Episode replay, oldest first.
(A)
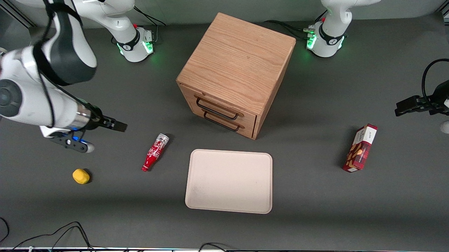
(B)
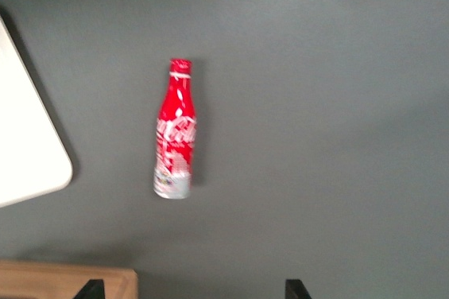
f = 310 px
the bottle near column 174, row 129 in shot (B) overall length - 0.188 m
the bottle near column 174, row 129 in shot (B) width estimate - 0.052 m
